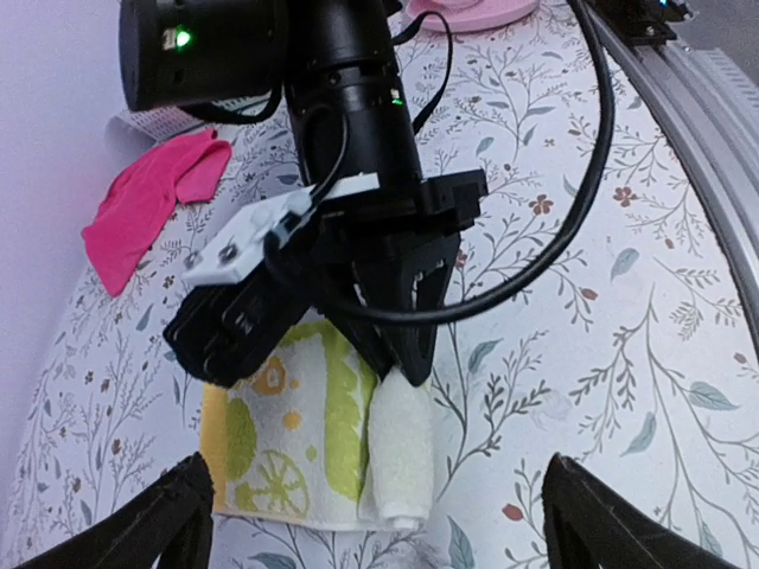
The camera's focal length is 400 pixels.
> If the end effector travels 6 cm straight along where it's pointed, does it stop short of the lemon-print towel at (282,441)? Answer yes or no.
yes
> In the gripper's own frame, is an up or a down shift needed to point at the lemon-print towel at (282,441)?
down
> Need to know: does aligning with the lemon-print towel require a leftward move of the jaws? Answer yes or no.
yes
